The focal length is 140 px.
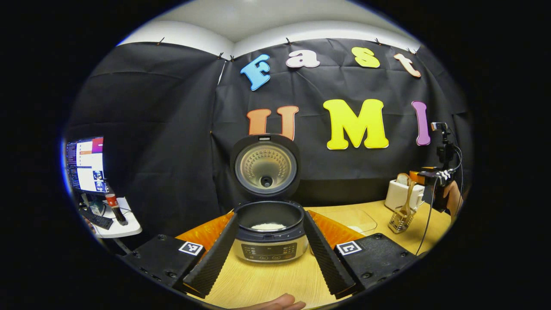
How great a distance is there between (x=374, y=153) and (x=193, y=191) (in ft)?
3.401

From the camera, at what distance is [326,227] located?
0.105 metres

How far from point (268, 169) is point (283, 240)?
0.751 feet

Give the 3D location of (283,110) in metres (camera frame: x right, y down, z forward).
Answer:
(0.048, -0.281, 0.704)

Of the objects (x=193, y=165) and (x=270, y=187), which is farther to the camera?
(x=193, y=165)

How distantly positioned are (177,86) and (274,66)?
66.7 centimetres

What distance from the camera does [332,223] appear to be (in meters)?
0.108

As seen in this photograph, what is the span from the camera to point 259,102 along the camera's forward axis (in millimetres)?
767

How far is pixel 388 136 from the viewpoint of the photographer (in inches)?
19.03

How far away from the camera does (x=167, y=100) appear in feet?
1.899

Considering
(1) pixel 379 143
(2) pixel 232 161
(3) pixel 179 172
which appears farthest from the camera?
(3) pixel 179 172

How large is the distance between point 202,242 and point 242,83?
1008 millimetres

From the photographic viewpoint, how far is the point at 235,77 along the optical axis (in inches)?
32.92

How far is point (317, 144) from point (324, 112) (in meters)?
0.192

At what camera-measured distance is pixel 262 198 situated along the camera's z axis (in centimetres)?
40.1

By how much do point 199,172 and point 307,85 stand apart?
85.8 cm

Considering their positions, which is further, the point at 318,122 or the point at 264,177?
the point at 318,122

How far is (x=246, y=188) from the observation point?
39.8 centimetres

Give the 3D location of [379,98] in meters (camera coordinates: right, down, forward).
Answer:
(0.529, -0.333, 0.475)

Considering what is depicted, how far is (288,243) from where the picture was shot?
0.715 ft

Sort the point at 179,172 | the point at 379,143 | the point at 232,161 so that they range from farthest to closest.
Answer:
the point at 179,172
the point at 379,143
the point at 232,161

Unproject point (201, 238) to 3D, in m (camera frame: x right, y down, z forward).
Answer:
(-0.059, 0.076, 0.079)

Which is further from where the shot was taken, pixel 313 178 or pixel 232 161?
pixel 313 178
